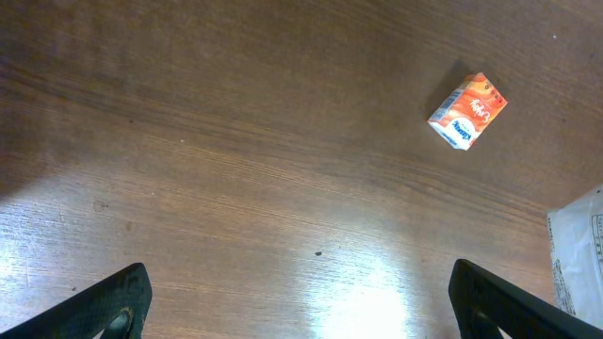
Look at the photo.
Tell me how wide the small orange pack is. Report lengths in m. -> 0.055 metres
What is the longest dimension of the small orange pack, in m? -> 0.079 metres
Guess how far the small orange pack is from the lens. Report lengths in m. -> 0.346 metres
